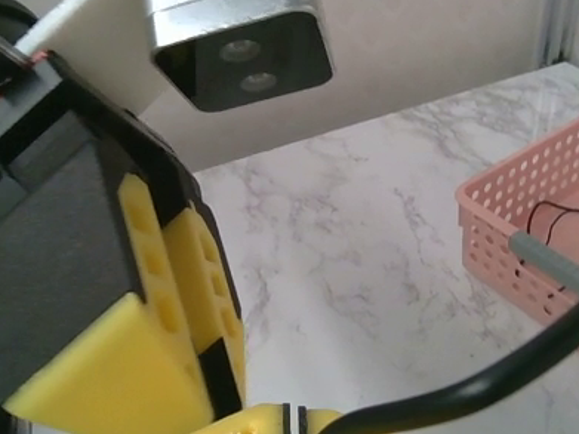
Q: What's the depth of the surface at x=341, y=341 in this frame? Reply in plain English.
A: The camera is separated from the surface at x=341, y=341 by 46.3 centimeters.
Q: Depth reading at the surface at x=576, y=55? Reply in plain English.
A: From the lens, the surface at x=576, y=55 is about 80.9 centimeters away.
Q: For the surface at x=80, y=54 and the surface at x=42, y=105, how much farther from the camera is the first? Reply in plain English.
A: The offset in depth of the surface at x=80, y=54 relative to the surface at x=42, y=105 is 2.1 centimeters.
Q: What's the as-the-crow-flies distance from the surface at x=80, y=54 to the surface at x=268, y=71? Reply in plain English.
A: Measured point to point, the surface at x=80, y=54 and the surface at x=268, y=71 are 4.9 centimeters apart.
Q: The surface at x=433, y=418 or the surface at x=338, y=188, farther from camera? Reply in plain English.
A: Depth comparison of the surface at x=433, y=418 and the surface at x=338, y=188: the farther is the surface at x=338, y=188.
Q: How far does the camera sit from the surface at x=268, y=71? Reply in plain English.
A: The depth at the surface at x=268, y=71 is 15.8 centimeters.
